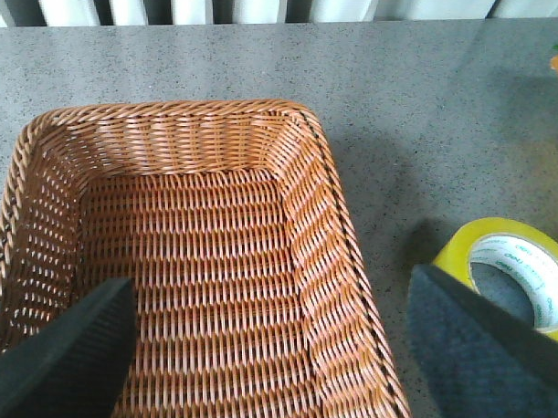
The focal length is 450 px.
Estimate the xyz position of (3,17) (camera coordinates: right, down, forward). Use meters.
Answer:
(-0.314, -0.218, 0.504)

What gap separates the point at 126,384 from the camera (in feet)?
1.011

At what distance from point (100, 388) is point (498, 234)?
0.352 meters

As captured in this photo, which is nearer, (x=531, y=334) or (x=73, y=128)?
(x=531, y=334)

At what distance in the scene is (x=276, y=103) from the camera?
0.393 metres

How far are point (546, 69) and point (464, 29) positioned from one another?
0.387 ft

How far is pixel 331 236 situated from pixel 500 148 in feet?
0.870

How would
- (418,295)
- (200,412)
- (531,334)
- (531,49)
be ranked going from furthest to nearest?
(531,49), (200,412), (418,295), (531,334)

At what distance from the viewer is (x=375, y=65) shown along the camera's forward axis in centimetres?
54.7

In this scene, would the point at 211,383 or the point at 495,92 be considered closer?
the point at 211,383

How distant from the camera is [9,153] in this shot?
416 millimetres

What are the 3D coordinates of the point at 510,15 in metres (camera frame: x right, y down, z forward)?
(0.334, -0.279, 0.636)

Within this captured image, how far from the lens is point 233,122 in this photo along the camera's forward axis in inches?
15.40

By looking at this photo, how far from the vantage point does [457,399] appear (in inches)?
3.40

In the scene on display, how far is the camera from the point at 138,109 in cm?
37.1

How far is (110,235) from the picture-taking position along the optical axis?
1.199 ft

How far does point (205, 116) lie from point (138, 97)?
130 mm

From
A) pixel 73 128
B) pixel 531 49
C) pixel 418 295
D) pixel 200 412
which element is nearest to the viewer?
pixel 418 295

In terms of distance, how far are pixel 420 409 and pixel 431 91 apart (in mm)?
353

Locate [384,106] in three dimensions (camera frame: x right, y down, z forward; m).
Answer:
(0.120, -0.117, 0.506)

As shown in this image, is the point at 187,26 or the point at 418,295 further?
the point at 187,26

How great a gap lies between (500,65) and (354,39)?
189mm

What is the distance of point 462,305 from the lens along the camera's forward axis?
0.281 ft
